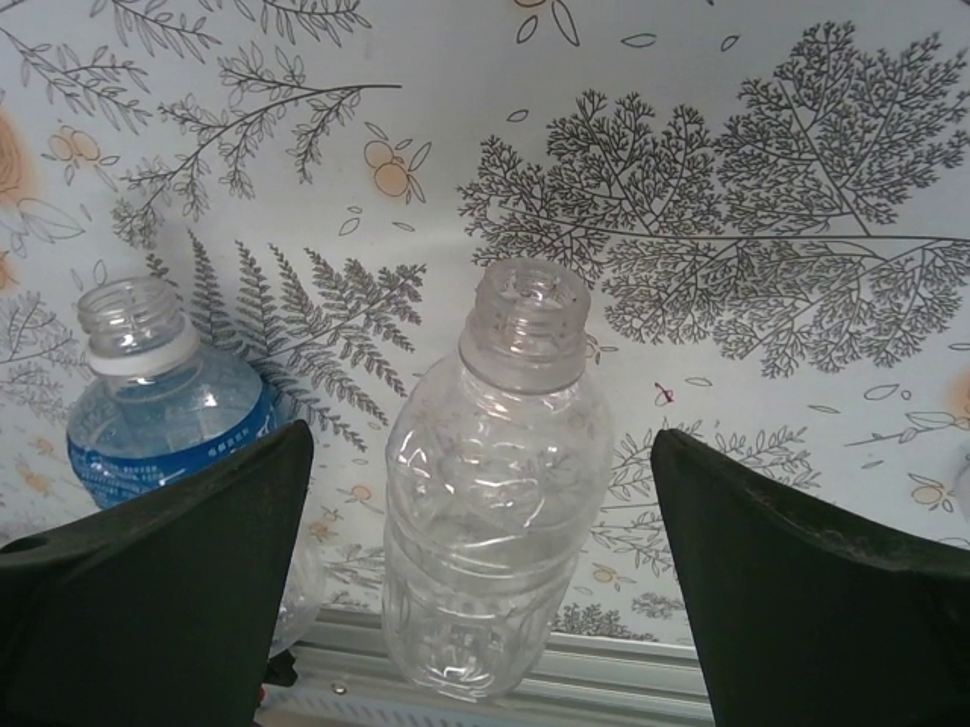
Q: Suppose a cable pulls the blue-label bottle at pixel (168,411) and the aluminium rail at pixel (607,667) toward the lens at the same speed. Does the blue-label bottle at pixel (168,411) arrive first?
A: Yes
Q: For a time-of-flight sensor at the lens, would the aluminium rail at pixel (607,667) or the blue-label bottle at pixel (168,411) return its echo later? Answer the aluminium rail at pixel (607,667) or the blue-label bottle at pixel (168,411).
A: The aluminium rail
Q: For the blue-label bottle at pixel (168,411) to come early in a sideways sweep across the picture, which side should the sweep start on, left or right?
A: Left
